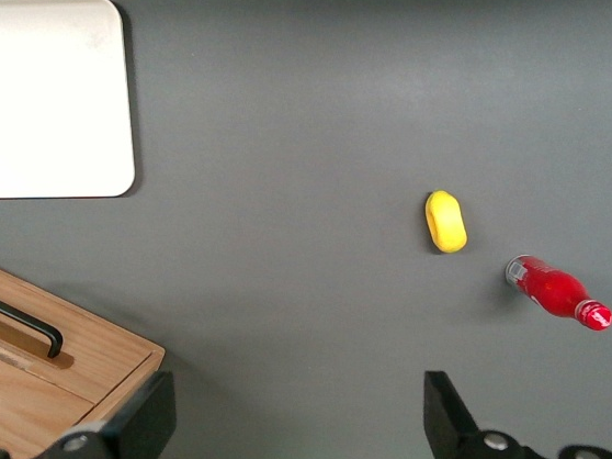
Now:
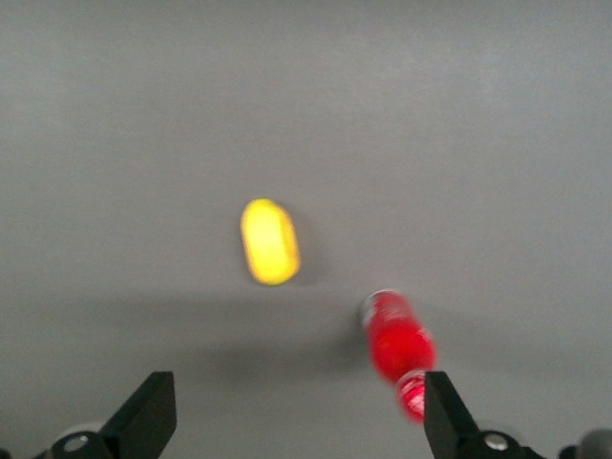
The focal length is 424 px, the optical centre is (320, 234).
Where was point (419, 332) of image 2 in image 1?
[574, 278]
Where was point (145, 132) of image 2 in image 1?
[349, 145]
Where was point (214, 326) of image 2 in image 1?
[397, 285]
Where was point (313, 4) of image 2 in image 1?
[474, 47]
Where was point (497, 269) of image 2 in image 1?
[608, 237]
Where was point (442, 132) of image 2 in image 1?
[568, 136]
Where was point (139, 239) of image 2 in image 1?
[344, 224]
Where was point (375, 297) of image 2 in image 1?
[519, 259]
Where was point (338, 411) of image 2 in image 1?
[487, 346]
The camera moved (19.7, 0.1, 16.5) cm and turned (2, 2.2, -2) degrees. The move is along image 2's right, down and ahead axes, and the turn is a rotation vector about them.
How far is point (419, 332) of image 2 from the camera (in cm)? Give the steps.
Match in image 1: (574, 278)
Lens distortion: small
Corrected for the turn = (574, 278) rotated by (-2, -2.2, 2) degrees = (552, 300)
Parallax in x = 552 - 419 = 133 px
Pixels from centre = 552 - 320 = 232 px
Depth = (focal length * move right - pixels from centre * move ahead) / parallax = (424 * 19.7 - 232 * 16.5) / 133 = (8352.8 - 3828) / 133 = 4524.8 / 133 = 34.0 cm
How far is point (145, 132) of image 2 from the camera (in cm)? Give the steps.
Match in image 1: (349, 145)
Lens distortion: small
Corrected for the turn = (349, 145) rotated by (-2, -2.2, 2) degrees = (335, 161)
Parallax in x = 335 - 145 = 190 px
Pixels from centre = 335 - 320 = 15 px
Depth = (focal length * move right - pixels from centre * move ahead) / parallax = (424 * 19.7 - 15 * 16.5) / 190 = (8352.8 - 247.5) / 190 = 8105.3 / 190 = 42.7 cm
